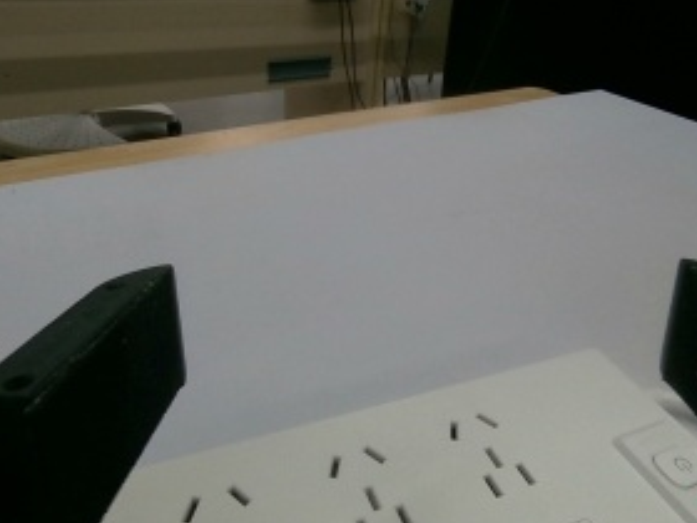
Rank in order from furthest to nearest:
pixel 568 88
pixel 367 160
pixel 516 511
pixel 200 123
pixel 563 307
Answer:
pixel 200 123 > pixel 568 88 > pixel 367 160 > pixel 563 307 > pixel 516 511

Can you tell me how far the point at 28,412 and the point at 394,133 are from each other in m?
0.48

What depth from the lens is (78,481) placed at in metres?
0.07

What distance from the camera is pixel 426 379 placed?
241mm

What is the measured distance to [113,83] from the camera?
1.37 m

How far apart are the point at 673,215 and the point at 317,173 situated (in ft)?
0.90

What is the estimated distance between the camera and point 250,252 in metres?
0.32

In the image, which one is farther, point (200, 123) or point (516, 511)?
point (200, 123)

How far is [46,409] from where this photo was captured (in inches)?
2.44

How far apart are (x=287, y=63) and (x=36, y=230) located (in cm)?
135.9

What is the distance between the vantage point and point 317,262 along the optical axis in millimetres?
317

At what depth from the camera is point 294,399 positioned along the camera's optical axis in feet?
0.75

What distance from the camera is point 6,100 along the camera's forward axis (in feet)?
4.19

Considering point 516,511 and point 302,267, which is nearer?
point 516,511

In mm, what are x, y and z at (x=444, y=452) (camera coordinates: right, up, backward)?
(32, -63, -179)

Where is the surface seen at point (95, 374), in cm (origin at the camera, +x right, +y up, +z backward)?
(-3.3, -1.5, -7.1)

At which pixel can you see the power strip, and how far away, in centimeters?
[461, 479], 17.0 centimeters

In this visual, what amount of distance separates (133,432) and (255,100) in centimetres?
160.1
